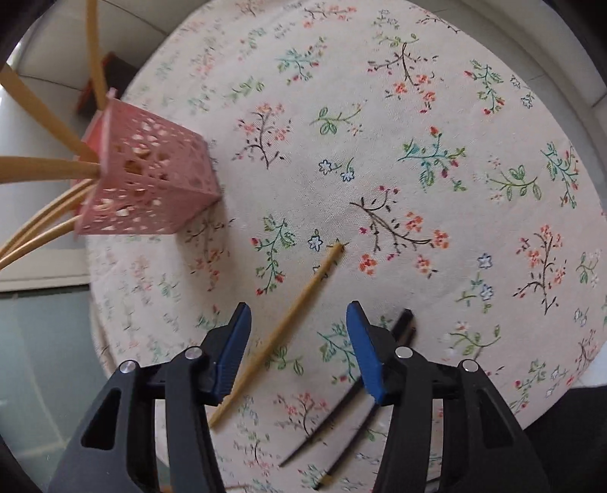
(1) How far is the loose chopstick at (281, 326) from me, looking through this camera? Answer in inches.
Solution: 6.0 inches
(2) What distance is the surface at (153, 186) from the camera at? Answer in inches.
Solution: 4.5 inches
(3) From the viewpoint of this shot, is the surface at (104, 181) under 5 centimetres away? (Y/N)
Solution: N
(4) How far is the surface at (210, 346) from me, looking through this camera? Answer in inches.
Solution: 3.2 inches
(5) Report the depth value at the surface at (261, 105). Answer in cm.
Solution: 15.7 centimetres
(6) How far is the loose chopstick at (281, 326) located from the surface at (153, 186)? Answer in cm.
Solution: 12.2 centimetres
